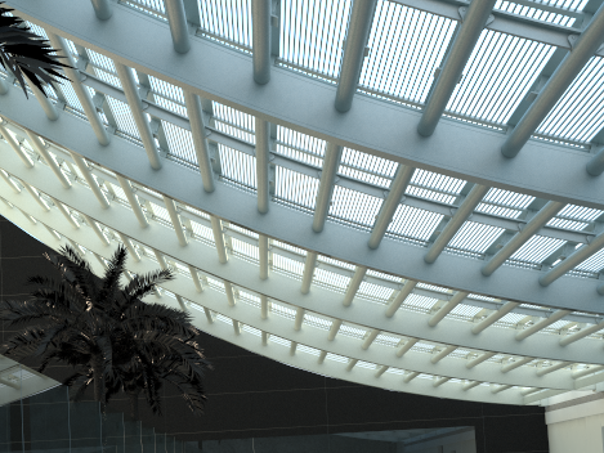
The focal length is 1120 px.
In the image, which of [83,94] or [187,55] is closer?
[187,55]

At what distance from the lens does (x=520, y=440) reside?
36.6 m

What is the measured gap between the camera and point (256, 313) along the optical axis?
30.6 metres

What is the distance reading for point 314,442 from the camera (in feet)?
115

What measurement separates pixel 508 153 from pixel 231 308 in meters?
18.7

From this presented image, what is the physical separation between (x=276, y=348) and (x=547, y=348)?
13.6 meters

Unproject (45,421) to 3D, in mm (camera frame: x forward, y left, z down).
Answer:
(12763, 2973, 2250)

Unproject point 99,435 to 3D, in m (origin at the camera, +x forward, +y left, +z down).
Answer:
(16.91, 3.11, 3.20)

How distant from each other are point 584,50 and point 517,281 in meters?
9.28

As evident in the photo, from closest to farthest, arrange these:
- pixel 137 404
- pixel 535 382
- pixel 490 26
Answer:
pixel 490 26, pixel 535 382, pixel 137 404

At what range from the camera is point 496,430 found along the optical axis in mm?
36655

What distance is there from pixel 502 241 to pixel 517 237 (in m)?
1.19

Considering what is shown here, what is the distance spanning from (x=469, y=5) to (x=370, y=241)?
29.3ft

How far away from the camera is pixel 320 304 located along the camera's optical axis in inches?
968

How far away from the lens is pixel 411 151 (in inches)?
501

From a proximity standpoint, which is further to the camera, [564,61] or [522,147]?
[522,147]

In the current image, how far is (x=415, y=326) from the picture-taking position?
2455 cm

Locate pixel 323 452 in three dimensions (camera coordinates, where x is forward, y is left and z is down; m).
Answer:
(35.02, -0.70, 7.14)

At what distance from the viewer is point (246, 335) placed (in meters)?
36.6

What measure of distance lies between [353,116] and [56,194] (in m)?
13.6

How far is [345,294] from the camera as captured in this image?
25418mm

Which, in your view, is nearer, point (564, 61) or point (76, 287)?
point (564, 61)

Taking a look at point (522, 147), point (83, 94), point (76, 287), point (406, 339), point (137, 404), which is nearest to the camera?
point (522, 147)
